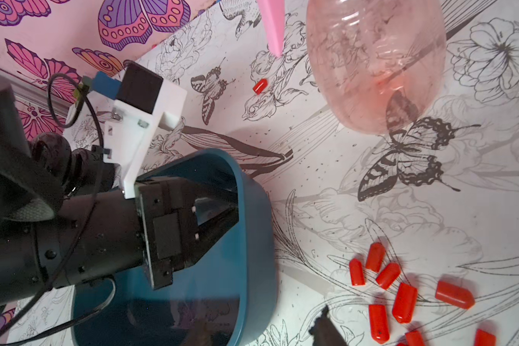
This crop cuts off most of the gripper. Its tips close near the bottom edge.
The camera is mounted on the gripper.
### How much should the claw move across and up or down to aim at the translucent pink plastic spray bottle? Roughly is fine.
57 mm to the right, 103 mm up

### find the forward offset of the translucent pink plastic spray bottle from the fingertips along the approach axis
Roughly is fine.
approx. 96 mm

